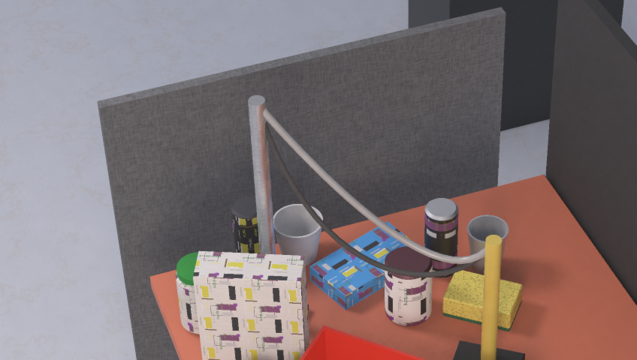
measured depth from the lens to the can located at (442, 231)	2.62 m
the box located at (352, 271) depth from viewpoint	2.67 m
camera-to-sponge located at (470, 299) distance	2.60 m
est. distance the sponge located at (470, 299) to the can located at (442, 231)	0.12 m
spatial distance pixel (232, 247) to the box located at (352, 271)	0.42 m
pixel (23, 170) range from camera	4.12 m
